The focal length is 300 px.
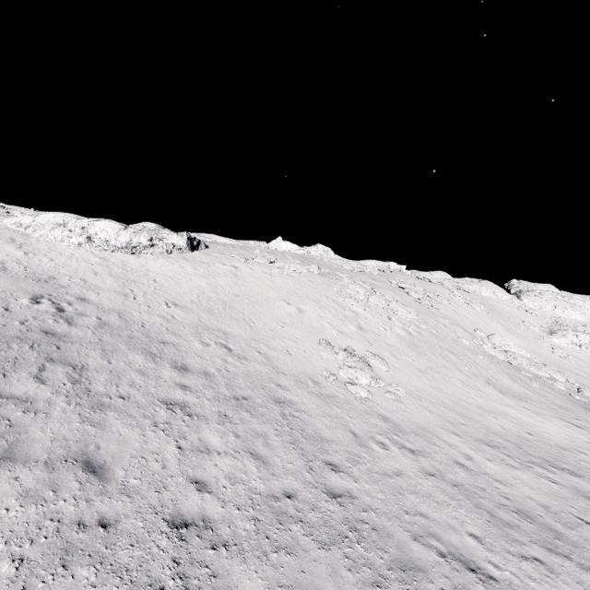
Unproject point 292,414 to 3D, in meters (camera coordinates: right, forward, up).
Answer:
(-0.09, 11.30, -4.57)

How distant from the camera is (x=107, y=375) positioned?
10047 mm

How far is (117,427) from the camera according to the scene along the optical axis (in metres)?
8.05

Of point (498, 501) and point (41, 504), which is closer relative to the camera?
point (41, 504)

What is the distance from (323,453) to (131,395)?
6.51 metres

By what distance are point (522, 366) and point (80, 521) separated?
31423 millimetres

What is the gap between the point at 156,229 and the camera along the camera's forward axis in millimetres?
44531

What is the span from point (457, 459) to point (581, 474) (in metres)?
6.40

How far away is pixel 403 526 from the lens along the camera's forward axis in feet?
25.5

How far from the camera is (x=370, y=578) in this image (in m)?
6.22

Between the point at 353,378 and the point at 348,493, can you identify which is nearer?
the point at 348,493

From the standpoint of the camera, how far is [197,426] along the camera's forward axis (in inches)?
361

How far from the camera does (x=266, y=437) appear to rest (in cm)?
963

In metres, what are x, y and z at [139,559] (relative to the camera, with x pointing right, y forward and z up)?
(-2.81, 5.33, -4.77)

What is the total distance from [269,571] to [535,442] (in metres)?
15.3

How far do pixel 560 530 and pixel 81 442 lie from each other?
1413 centimetres

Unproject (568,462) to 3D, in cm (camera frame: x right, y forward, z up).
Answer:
(1263, 1363, -773)

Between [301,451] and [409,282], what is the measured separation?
114ft

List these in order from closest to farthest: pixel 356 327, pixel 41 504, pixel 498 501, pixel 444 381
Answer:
pixel 41 504 → pixel 498 501 → pixel 444 381 → pixel 356 327

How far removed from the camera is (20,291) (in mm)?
13742

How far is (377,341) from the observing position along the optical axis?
20859 millimetres

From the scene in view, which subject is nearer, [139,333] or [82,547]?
[82,547]

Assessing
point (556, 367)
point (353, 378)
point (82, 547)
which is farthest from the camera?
point (556, 367)
